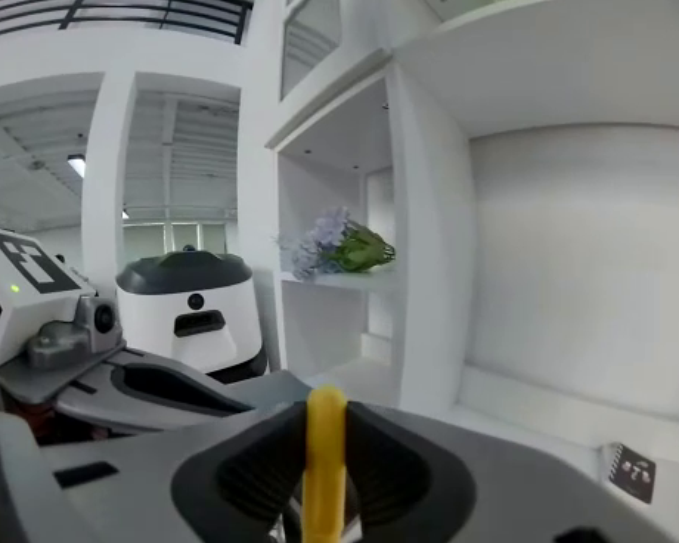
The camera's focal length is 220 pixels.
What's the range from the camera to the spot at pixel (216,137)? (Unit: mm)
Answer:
2416
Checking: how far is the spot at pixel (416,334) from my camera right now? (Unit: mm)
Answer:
231
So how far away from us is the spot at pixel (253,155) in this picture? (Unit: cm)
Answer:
116.9
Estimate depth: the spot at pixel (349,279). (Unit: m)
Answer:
0.275
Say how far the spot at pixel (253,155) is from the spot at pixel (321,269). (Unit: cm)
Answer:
116.7
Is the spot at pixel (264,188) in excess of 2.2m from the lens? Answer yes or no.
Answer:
no
